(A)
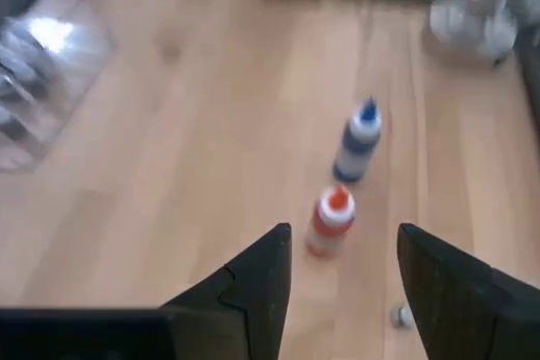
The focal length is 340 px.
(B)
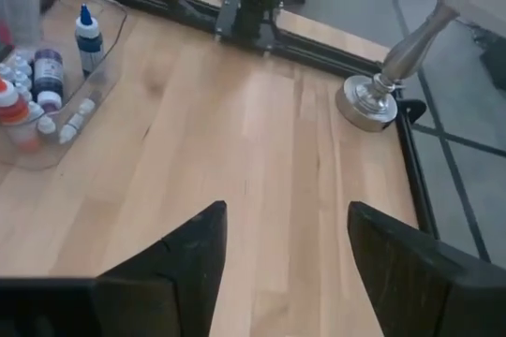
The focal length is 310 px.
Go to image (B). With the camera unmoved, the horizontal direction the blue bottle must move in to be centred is right.
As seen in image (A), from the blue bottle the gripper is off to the left.
